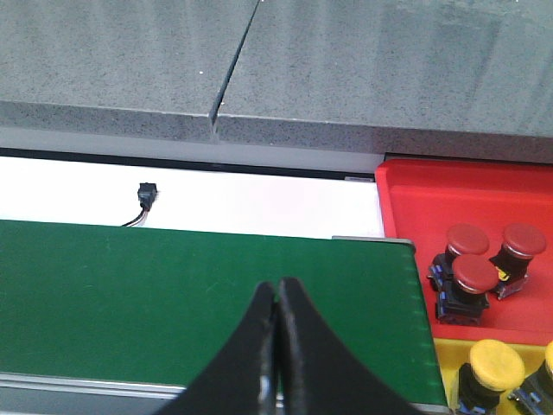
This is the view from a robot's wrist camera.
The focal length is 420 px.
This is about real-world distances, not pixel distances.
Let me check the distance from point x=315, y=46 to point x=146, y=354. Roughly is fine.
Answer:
About 530 mm, straight-line.
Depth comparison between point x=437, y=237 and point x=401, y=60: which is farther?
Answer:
That would be point x=401, y=60.
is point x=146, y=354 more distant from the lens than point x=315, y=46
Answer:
no
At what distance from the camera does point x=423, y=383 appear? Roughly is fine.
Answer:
Estimated at 306 mm.
